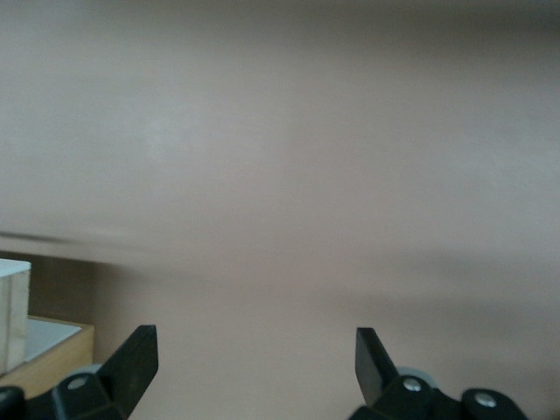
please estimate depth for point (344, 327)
0.493m
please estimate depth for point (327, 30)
0.464m
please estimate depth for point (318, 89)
0.471m
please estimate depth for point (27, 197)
0.526m
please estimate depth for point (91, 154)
0.511m
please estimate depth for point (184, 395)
0.527m
